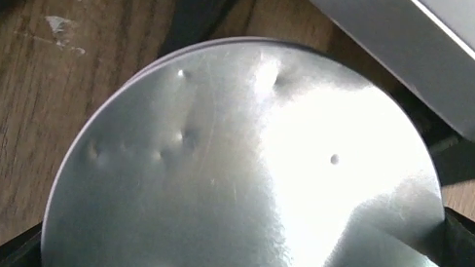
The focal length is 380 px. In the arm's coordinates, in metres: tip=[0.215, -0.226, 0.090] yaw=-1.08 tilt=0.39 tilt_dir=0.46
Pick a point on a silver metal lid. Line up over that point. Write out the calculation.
Silver metal lid: at (249, 184)
Where the gripper would land: (250, 234)
Error right in the picture ≈ 0.000 m
Error up in the picture ≈ 0.018 m
Picture right, in the arm's axes = (cos(yaw), sin(yaw)) = (cos(-1.08), sin(-1.08)) = (0.471, -0.882)
Picture up, in the arm's axes = (-sin(yaw), cos(yaw)) = (0.882, 0.471)
Move = error right * picture right + error up * picture up = 0.000 * (0.471, -0.882) + 0.018 * (0.882, 0.471) = (0.016, 0.008) m
Goal = tip + move = (0.215, -0.226) + (0.016, 0.008) = (0.231, -0.218) m
Length of the move = sqrt(0.016^2 + 0.008^2) = 0.018 m
Lined up before moving (within 0.02 m)? 0.018 < 0.02, so yes
